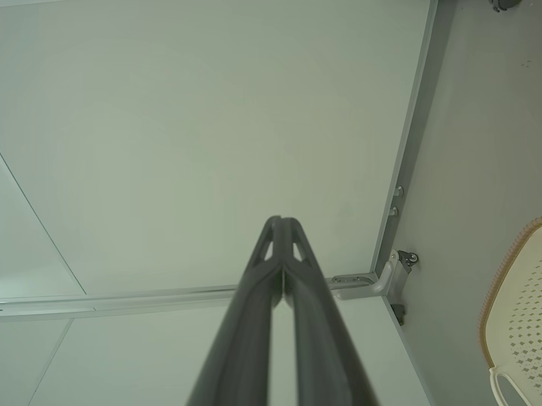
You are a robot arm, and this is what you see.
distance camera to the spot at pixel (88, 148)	77.6 cm
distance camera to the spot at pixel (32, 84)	67.7 cm
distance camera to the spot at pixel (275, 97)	73.7 cm
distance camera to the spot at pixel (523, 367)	41.6 cm
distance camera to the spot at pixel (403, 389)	75.5 cm
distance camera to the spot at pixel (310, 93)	73.5 cm
